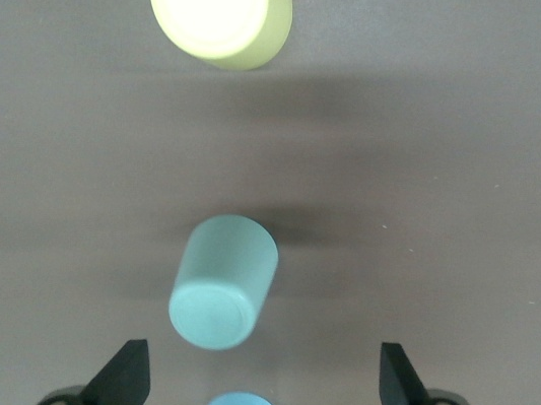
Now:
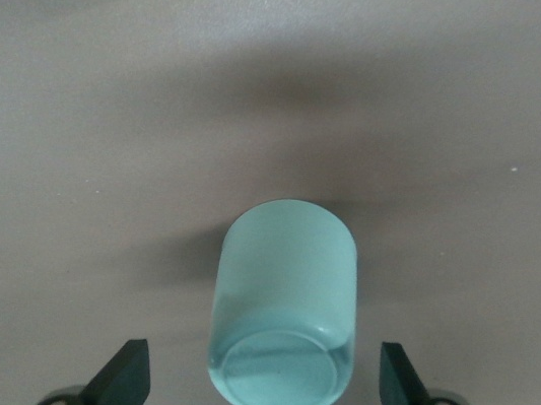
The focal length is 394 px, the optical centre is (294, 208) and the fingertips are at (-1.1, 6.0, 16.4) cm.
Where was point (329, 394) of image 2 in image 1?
[238, 336]
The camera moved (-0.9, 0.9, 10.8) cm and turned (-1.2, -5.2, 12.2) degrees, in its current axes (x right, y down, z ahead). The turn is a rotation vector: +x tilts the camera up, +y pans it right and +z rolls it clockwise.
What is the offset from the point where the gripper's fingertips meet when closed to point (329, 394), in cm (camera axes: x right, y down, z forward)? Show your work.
Match in image 1: (238, 336)
Lens distortion: small
Corrected for the turn = (238, 336) rotated by (1.2, 5.2, -12.2) degrees = (301, 331)
Disparity in y = 331 - 394 = -63 px
Pixels from centre = 331 - 208 = 123 px
Depth = (focal length * move down - pixels from centre * move ahead) / disparity = (394 * 0.9 - 123 * 10.8) / (-63) = (354.6 - 1328.4) / (-63) = -973.8 / (-63) = 15.5 cm
Right of the camera = (x - centre x) * depth / focal length = (329 - 294) * 15.5 / 394 = 1.4 cm
Down from the camera = (y - centre y) * depth / focal length = (394 - 208) * 15.5 / 394 = 7.3 cm
Offset = (right, down, depth) - fingertips = (1.4, 7.3, 15.5) - (-1.1, 6.0, 16.4) = (2.5, 1.3, -0.9) cm
Between the fingers? maybe
